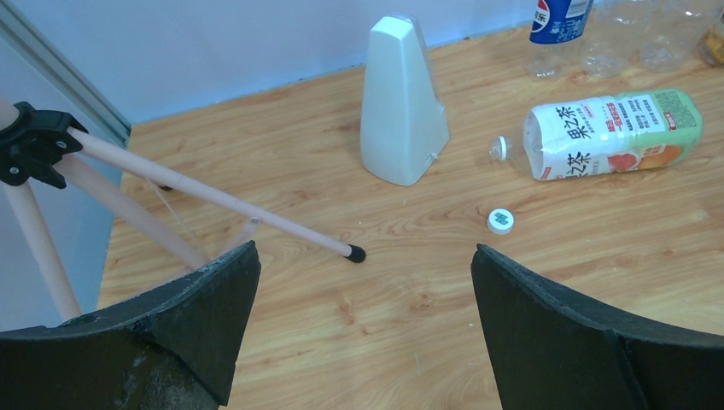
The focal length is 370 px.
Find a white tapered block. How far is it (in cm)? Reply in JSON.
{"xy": [403, 127], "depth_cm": 42.8}
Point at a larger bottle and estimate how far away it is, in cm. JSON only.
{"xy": [632, 131], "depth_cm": 41.0}
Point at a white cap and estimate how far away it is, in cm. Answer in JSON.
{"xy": [501, 219], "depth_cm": 44.6}
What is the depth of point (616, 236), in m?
0.425
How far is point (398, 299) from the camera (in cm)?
42.4
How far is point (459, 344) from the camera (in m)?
0.390
